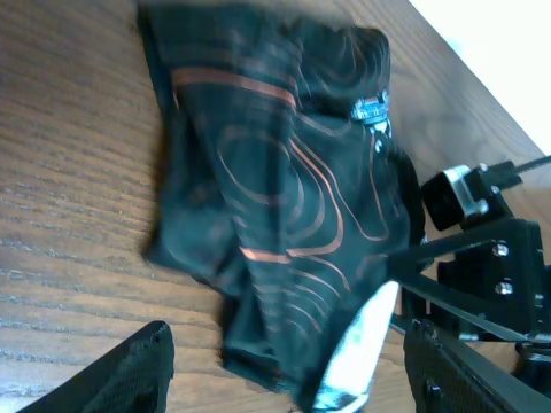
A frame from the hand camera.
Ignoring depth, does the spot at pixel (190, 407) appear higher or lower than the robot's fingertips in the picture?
The spot at pixel (190, 407) is lower in the picture.

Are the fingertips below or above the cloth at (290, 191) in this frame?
The fingertips appear below the cloth at (290, 191) in the frame.

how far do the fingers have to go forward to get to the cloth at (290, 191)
It's 13.8 cm.

